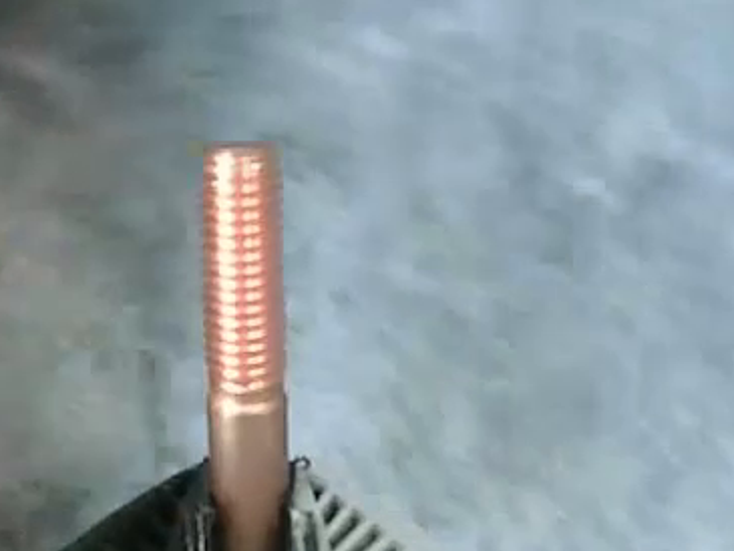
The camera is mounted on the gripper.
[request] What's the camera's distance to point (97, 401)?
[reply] roughly 14.8cm
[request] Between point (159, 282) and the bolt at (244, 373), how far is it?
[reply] roughly 3.6cm
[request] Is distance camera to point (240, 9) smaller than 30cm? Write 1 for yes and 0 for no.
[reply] 1
